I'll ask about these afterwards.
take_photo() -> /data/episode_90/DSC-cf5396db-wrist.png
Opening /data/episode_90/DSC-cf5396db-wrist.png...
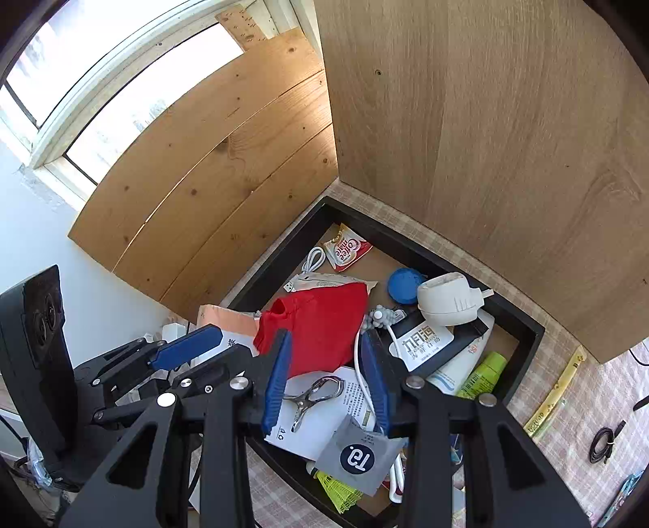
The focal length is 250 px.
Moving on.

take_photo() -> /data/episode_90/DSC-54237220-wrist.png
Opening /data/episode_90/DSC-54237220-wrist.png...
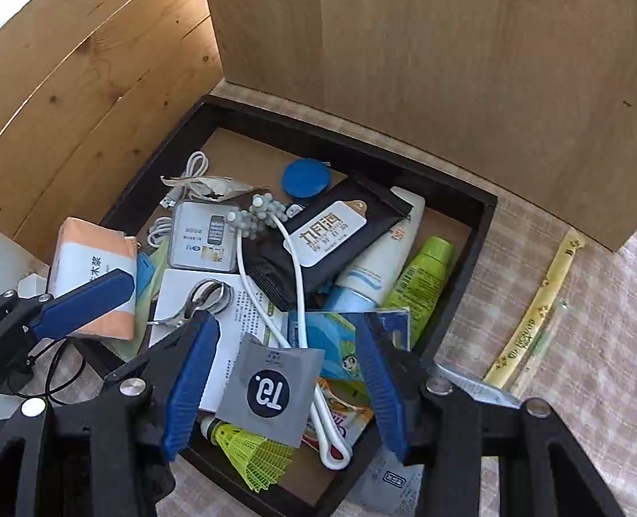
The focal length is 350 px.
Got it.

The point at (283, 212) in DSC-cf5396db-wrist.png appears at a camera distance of 0.39 m.
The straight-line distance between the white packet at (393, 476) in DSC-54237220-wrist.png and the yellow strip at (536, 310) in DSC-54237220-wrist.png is 0.19 m.
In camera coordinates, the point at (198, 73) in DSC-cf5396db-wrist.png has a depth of 0.21 m.
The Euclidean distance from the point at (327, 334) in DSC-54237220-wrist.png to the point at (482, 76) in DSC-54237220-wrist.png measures 0.26 m.
